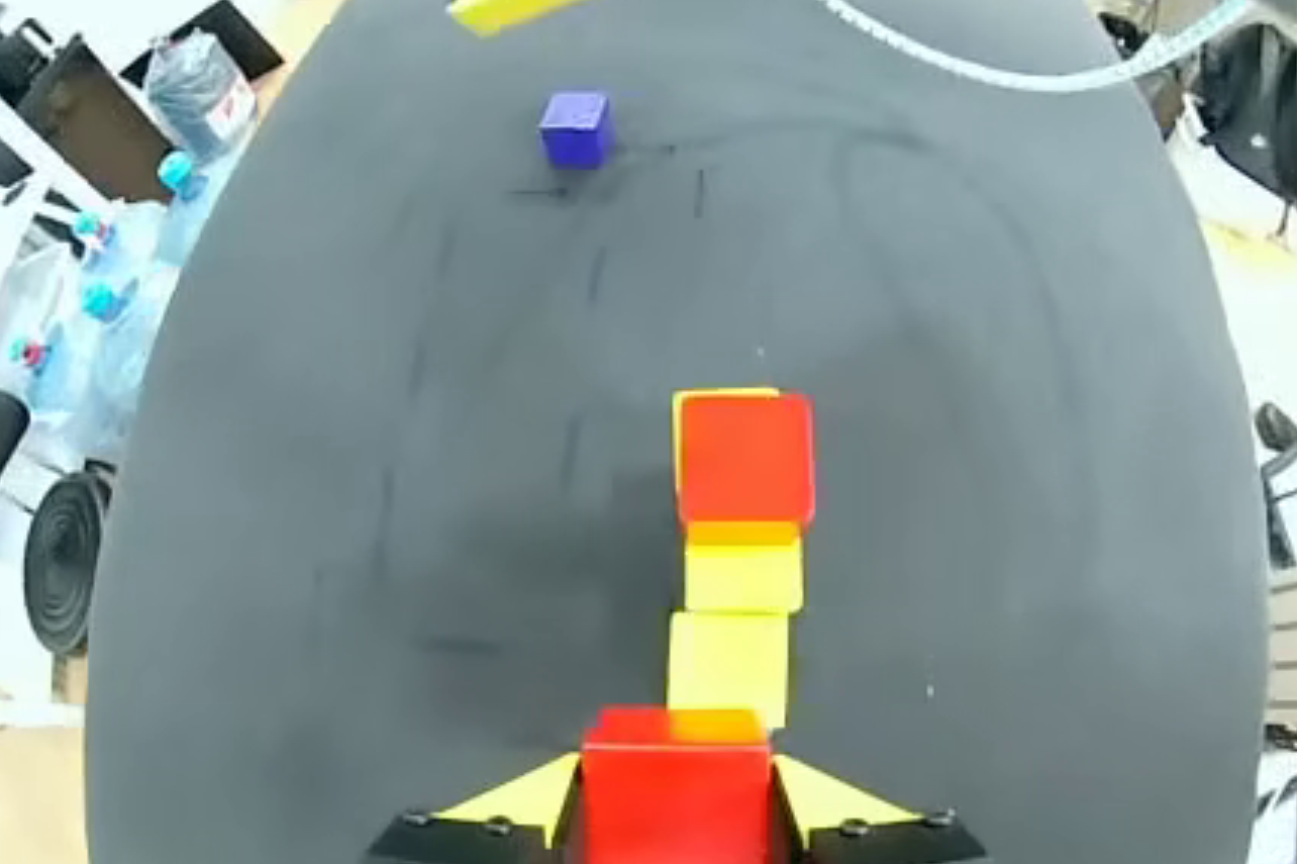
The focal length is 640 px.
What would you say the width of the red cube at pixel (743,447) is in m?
0.03 m
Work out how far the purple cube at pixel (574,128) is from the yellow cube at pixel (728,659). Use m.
0.27 m
